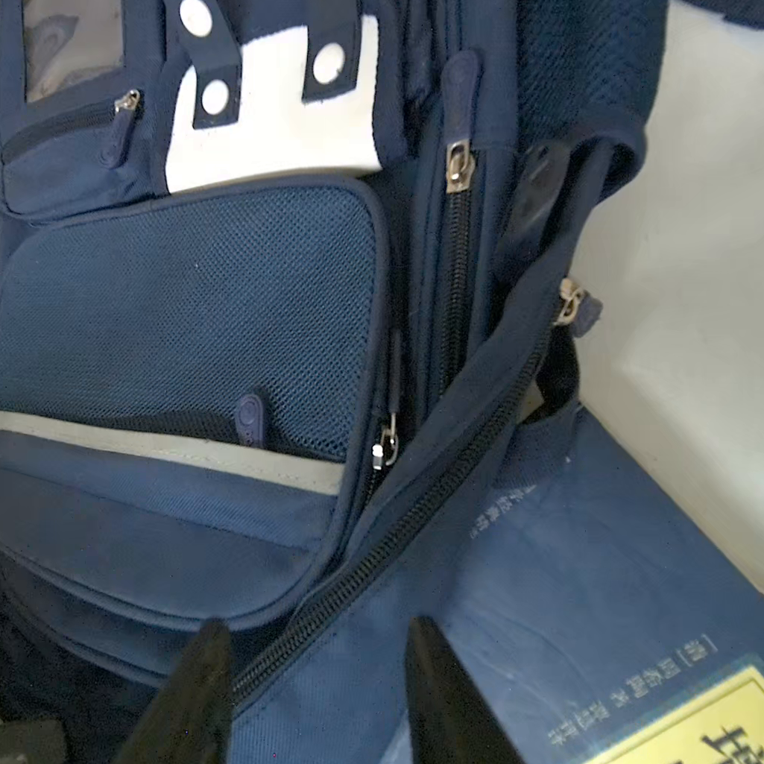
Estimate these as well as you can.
The camera sees the zipper near (119,112) at a depth of 10 in.
The left-right offset of the zipper near (119,112) with respect to the end effector is 4 in left.
The forward offset of the backpack near (303,136) from the gripper's fingertips along the approach axis is 6 in.
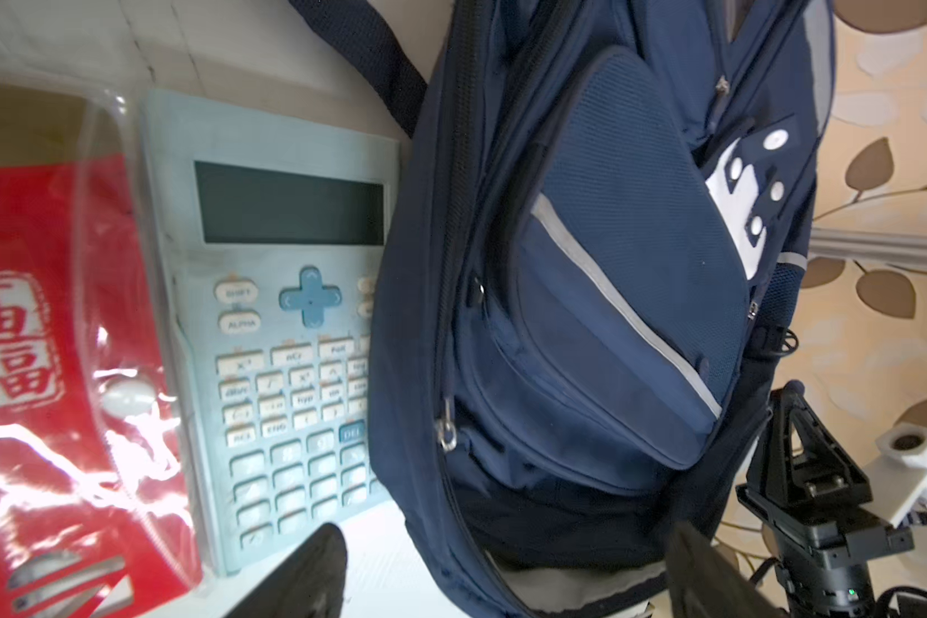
The camera sees the calculator near (273,193) at a depth of 5 in.
The left-right offset of the backpack strap near (348,24) with respect to the end effector is 2 in left.
The forward offset of the backpack strap near (348,24) from the gripper's fingertips along the approach axis is 4 in.
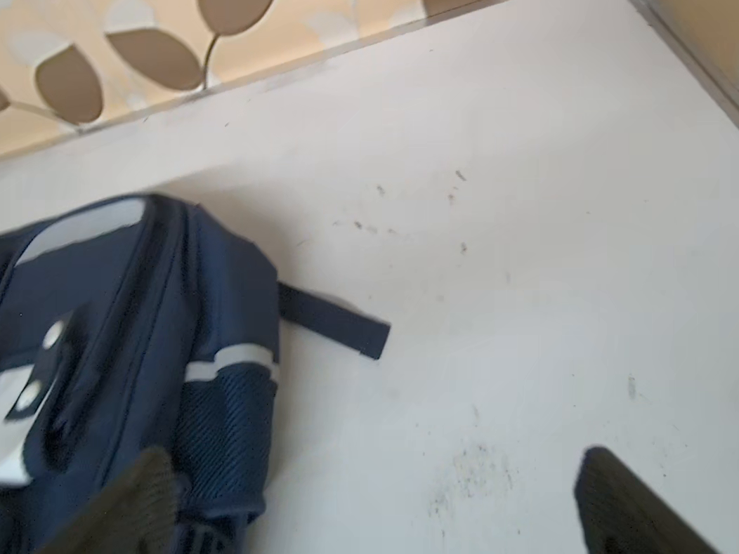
The camera sees the strap near (362,332) at a depth of 14 in.
